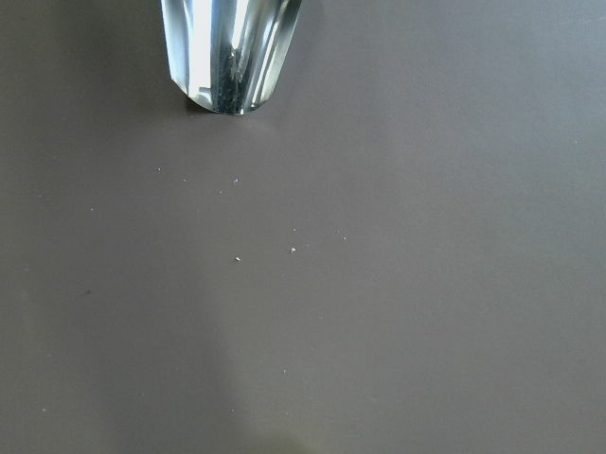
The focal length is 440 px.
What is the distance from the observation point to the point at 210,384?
12.30 inches

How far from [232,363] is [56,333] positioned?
12.5cm

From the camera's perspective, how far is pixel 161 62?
30.6 centimetres

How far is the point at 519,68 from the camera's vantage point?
1.040 ft

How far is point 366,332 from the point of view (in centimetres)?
31.7

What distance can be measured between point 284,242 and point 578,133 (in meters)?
0.229

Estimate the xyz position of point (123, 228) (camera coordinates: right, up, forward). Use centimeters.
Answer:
(-12.7, -0.2, 30.7)

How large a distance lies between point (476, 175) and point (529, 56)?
9.5 cm

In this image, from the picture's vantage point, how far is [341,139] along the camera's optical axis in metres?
0.312

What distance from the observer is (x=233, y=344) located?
0.312 meters

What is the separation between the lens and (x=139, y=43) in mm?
305

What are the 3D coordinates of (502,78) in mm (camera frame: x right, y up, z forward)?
(143, 106, 316)

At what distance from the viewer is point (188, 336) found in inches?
12.24

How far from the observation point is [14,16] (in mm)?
300

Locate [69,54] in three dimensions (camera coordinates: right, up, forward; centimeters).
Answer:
(-16.2, 11.9, 30.3)

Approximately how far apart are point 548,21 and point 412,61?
10.5cm

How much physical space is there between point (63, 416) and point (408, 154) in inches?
12.12

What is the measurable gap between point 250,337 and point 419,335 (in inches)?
4.83
